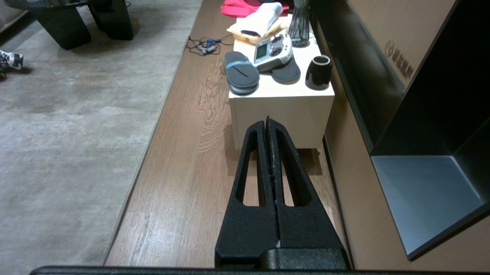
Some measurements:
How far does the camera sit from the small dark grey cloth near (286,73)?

Estimated at 92.9 centimeters.

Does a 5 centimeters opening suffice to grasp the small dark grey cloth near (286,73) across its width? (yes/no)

no

